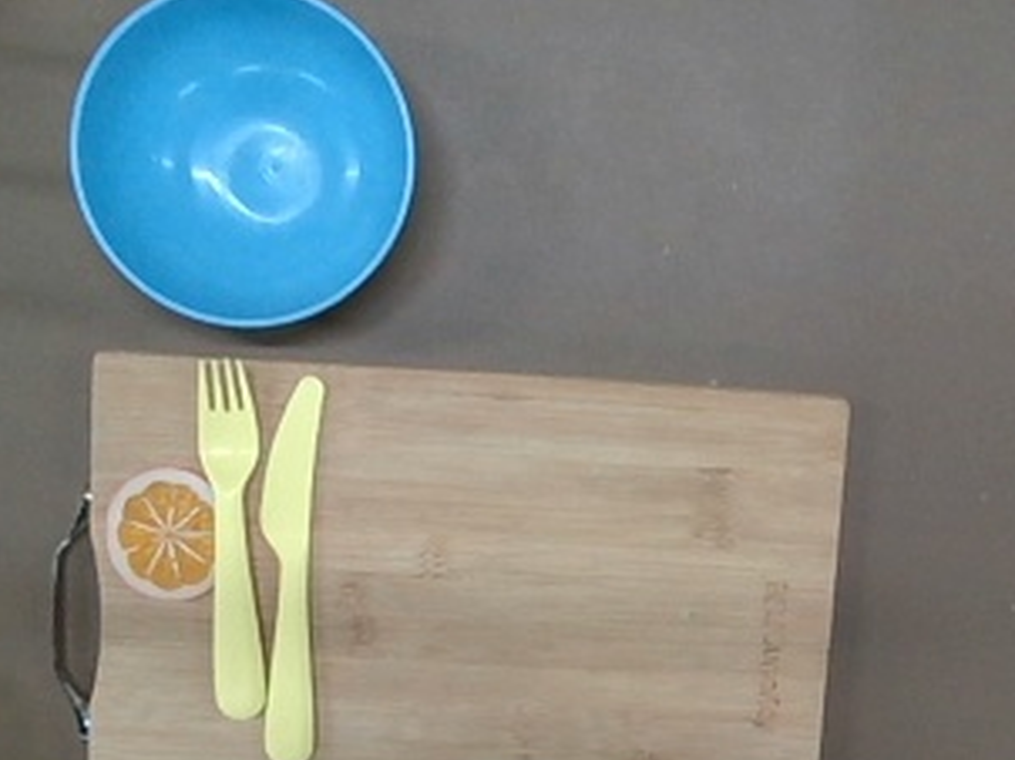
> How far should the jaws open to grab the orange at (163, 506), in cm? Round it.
5 cm or so.
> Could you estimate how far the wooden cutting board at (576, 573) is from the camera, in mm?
Roughly 583 mm.
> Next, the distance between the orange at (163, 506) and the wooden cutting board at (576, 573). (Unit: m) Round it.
0.18 m
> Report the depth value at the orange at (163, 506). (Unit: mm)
568 mm from the camera.
